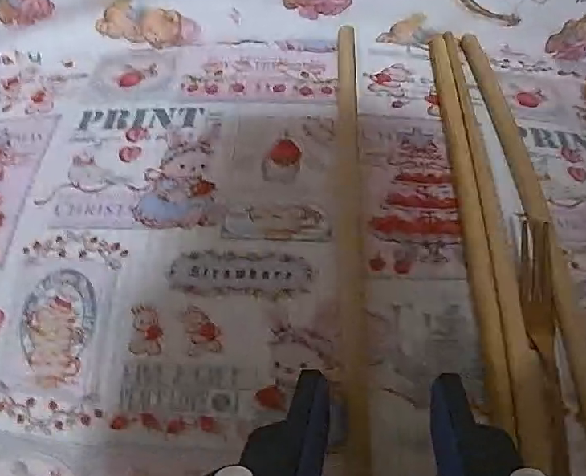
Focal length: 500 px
the point at x=123, y=146 distance from lens (centimeters):
17.9
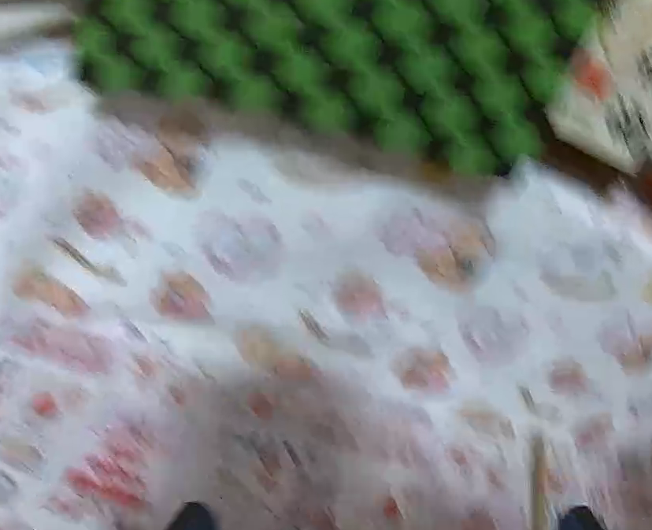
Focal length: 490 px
the point at x=533, y=272 distance from lens (centimeters):
21.5
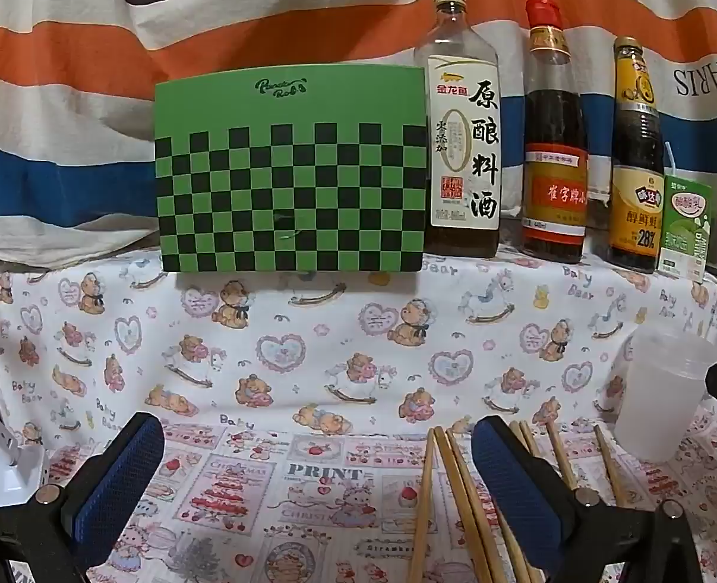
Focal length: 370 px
the point at x=240, y=188 distance from lens (centimeters):
20.9
